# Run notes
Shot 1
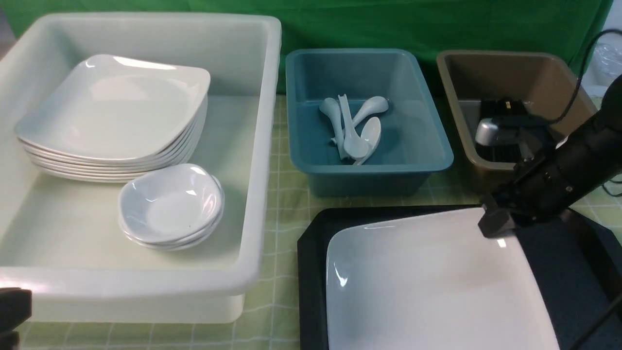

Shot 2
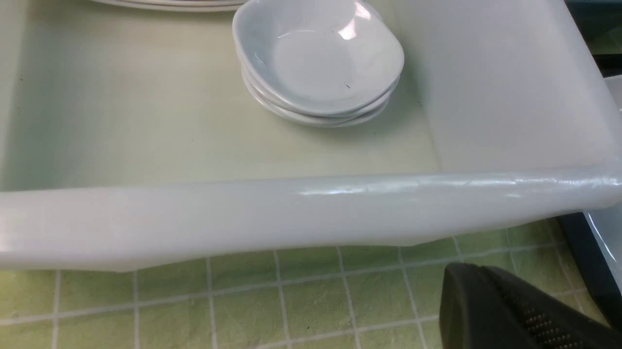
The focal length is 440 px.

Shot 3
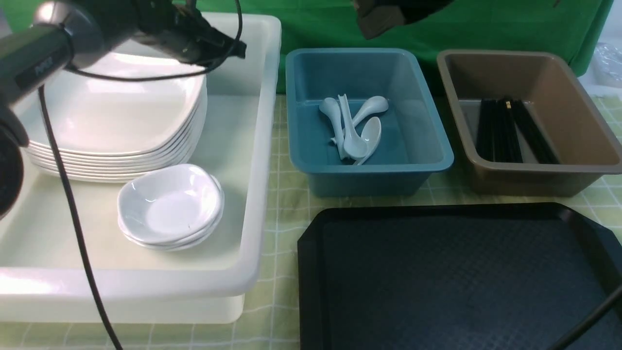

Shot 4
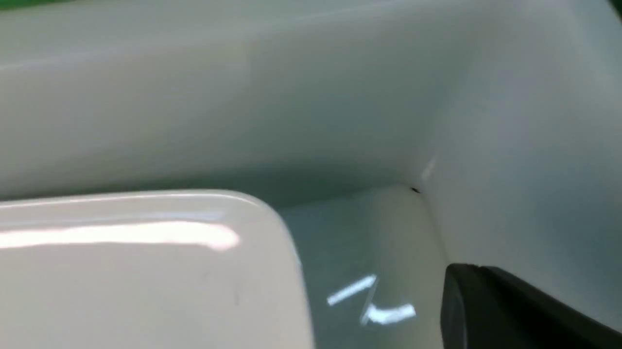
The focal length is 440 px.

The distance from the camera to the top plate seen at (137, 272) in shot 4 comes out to 17.2 cm.
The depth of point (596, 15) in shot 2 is 42.7 cm.
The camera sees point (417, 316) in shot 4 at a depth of 23.9 cm.
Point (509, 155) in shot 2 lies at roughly 30.3 cm from the camera.
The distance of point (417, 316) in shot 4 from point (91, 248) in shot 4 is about 16.5 cm.
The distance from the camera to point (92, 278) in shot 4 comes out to 17.2 cm.
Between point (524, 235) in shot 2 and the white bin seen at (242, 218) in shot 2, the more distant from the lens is point (524, 235) in shot 2.
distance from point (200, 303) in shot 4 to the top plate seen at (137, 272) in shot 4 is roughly 2.8 cm
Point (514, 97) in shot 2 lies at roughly 29.6 cm from the camera.
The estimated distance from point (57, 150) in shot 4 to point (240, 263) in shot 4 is 7.9 cm.
